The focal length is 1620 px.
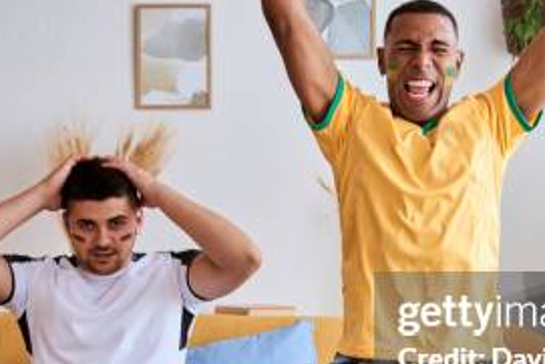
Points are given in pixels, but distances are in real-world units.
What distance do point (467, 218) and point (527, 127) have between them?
0.26 meters

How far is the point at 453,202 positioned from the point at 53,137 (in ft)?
8.03

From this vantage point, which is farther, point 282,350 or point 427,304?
point 282,350

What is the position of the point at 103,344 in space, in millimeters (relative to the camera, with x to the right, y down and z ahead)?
(-388, 374, 3720)

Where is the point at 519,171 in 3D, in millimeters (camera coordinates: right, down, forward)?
(775, -31, 5087)

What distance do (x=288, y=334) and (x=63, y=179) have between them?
1.01 meters

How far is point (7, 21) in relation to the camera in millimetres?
5172

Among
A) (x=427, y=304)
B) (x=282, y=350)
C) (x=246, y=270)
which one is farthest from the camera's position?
(x=282, y=350)

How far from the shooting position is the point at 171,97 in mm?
5122

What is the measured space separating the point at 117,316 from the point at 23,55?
1.64 meters

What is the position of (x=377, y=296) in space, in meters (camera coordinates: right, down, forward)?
(0.19, 0.20, 2.89)

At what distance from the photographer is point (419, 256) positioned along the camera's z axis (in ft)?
9.44

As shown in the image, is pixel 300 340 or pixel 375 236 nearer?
pixel 375 236

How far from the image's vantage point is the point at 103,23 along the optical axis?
5.15m

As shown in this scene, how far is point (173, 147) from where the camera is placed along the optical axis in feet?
16.8

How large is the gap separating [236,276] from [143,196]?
28cm

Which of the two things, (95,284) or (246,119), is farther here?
(246,119)

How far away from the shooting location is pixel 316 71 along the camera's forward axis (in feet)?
9.93

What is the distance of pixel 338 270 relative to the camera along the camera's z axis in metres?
5.07

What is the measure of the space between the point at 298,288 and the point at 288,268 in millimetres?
71

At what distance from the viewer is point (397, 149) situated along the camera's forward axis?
9.74 ft

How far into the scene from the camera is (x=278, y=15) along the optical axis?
3.00 metres

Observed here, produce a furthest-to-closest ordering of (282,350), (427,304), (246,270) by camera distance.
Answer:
(282,350) > (246,270) > (427,304)
